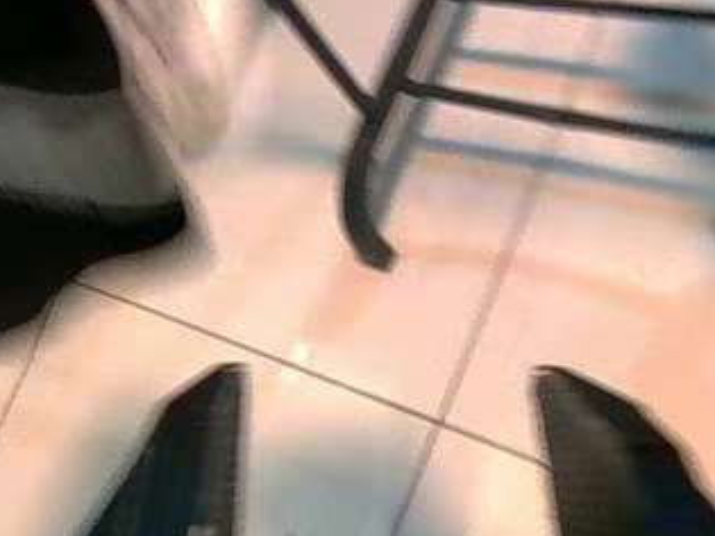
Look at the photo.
direct distance the surface at (x=557, y=428)–the surface at (x=613, y=155): 774 millimeters
measured depth of the surface at (x=362, y=294): 902 millimeters
range to the surface at (x=557, y=428): 105 millimeters
camera depth of the surface at (x=613, y=155): 840 millimeters
distance camera to the surface at (x=591, y=344): 788 millimeters
spatial distance the surface at (x=391, y=291) to the surface at (x=337, y=448): 159 millimeters
